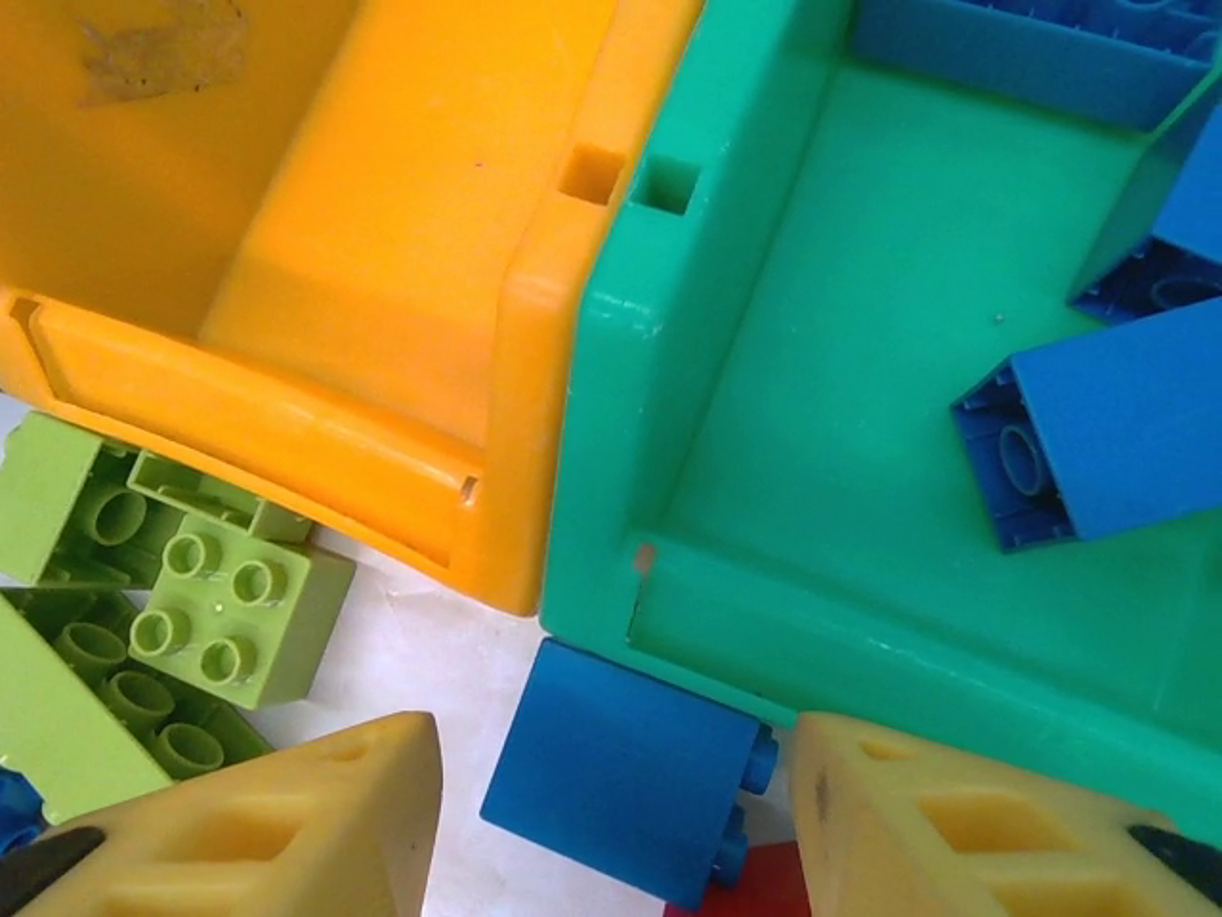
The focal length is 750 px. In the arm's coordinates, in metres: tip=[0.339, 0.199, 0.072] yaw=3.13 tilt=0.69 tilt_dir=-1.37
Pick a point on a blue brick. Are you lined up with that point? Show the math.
Blue brick: pixel (615, 778)
Going straight down, the gripper lands at: (645, 723)
Gap right in the picture ≈ -0.005 m
Gap up in the picture ≈ -0.008 m
Picture right, in the arm's axes = (cos(yaw), sin(yaw)) = (cos(3.13), sin(3.13)) = (-1.000, 0.012)
Picture up, in the arm's axes = (-sin(yaw), cos(yaw)) = (-0.012, -1.000)
Move = gap right × picture right + gap up × picture up = -0.005 × (-1.000, 0.012) + (-0.008) × (-0.012, -1.000) = (0.005, 0.008) m
Target = tip + move = (0.339, 0.199) + (0.005, 0.008) = (0.344, 0.207) m
Length of the move = √(0.005² + 0.008²) = 0.009 m
Lined up (within 0.02 m)? 0.009 < 0.02, so yes
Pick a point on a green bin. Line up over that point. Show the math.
Green bin: pixel (631, 383)
Going straight down, the gripper lands at: (645, 723)
Gap right in the picture ≈ 0.003 m
Gap up in the picture ≈ 0.045 m
Picture right, in the arm's axes = (cos(yaw), sin(yaw)) = (cos(3.13), sin(3.13)) = (-1.000, 0.012)
Picture up, in the arm's axes = (-sin(yaw), cos(yaw)) = (-0.012, -1.000)
Move = gap right × picture right + gap up × picture up = 0.003 × (-1.000, 0.012) + 0.045 × (-0.012, -1.000) = (-0.004, -0.045) m
Target = tip + move = (0.339, 0.199) + (-0.004, -0.045) = (0.335, 0.154) m
Length of the move = √((-0.004)² + (-0.045)²) = 0.045 m
Lined up already (within 0.02 m)? 0.045 ≥ 0.02, so no
